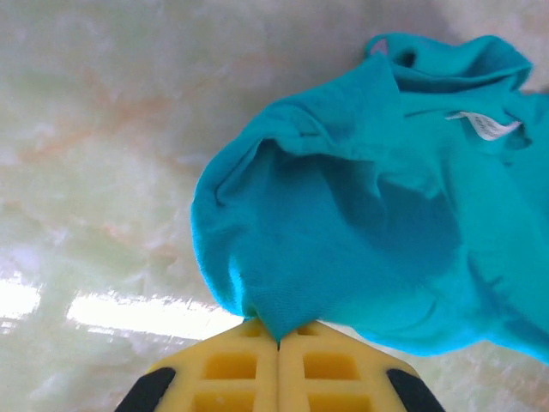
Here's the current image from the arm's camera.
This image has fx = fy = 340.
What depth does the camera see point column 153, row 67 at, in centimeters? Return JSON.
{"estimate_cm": 17.8}

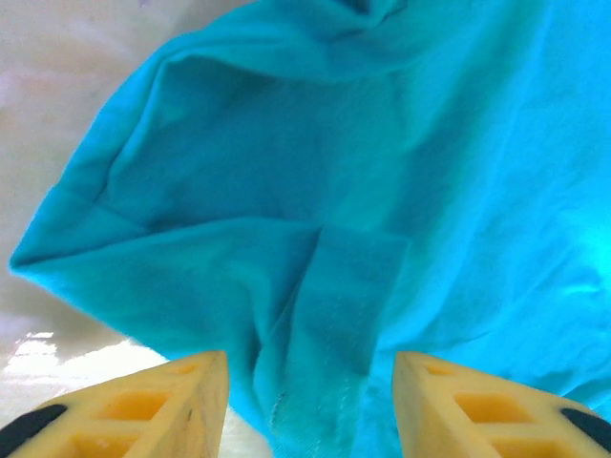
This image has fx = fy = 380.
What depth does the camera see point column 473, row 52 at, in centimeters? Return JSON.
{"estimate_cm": 11.6}

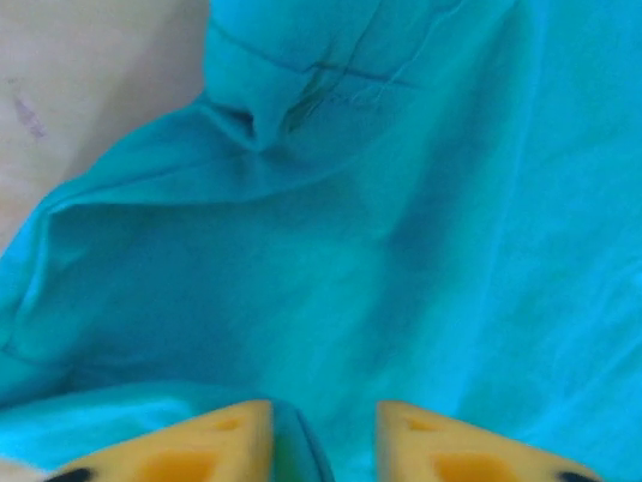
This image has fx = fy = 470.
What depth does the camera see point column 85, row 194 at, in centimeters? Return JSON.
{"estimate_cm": 9.3}

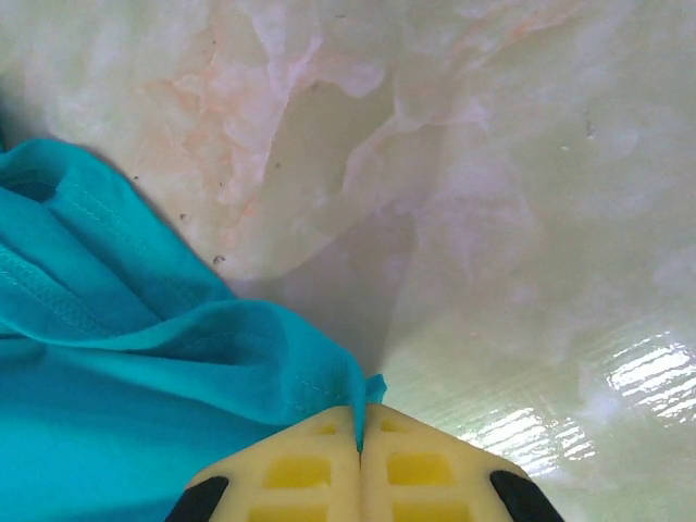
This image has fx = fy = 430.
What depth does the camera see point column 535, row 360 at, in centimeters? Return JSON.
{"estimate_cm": 11.4}

